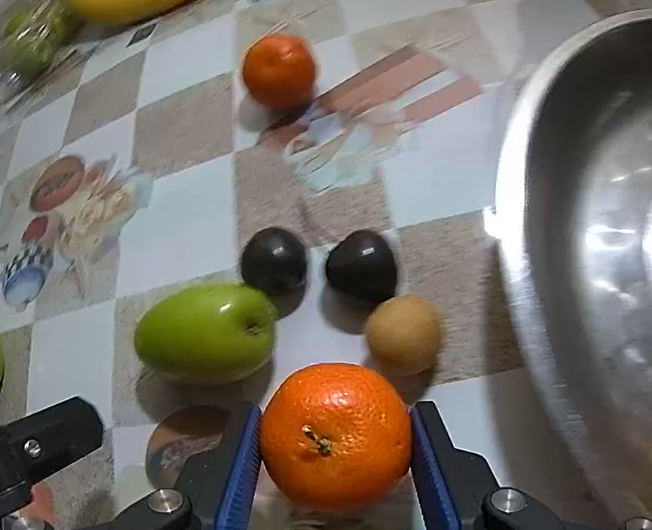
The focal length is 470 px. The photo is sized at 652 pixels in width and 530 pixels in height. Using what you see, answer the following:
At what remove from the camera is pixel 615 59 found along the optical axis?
5.95 inches

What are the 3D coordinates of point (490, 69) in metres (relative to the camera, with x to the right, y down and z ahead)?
(0.076, -0.092, 0.193)

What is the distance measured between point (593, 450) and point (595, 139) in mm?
122

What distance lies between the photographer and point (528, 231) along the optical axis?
130 millimetres

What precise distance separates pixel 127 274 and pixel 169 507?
15.9 cm

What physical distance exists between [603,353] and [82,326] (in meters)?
0.228

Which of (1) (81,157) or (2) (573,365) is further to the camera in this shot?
(1) (81,157)

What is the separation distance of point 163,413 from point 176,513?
0.113 metres

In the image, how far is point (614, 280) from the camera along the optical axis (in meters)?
0.142

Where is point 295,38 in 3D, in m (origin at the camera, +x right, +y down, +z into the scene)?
(-0.014, -0.107, 0.199)

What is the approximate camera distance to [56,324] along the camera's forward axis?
214mm

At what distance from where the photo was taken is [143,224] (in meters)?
0.218

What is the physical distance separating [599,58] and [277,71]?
0.139 metres

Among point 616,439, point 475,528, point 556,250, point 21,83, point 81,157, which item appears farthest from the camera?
point 21,83

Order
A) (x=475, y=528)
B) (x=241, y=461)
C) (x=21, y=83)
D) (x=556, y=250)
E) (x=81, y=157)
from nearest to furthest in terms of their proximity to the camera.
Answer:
(x=475, y=528) < (x=241, y=461) < (x=556, y=250) < (x=81, y=157) < (x=21, y=83)

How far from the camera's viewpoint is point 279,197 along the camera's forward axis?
0.199 metres

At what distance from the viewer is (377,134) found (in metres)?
0.197

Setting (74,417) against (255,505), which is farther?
(255,505)

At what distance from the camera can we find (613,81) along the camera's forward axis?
15.5 centimetres

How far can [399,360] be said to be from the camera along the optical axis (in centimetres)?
13.9

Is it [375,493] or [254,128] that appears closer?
[375,493]

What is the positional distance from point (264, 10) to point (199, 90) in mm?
72

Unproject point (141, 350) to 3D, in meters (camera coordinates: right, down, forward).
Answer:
(-0.069, 0.031, 0.161)
